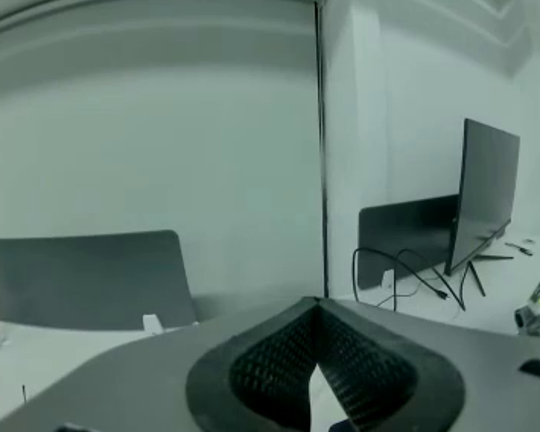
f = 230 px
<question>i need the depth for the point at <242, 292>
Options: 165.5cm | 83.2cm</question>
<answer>83.2cm</answer>
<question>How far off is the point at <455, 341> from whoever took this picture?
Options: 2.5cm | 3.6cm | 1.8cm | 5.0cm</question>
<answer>5.0cm</answer>
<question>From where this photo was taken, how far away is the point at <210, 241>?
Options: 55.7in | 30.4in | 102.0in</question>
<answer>30.4in</answer>
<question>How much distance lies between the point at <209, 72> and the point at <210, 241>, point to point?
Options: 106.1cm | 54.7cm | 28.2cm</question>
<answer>54.7cm</answer>
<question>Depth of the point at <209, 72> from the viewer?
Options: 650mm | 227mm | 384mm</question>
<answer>650mm</answer>
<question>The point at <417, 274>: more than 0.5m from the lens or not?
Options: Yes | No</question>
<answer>Yes</answer>
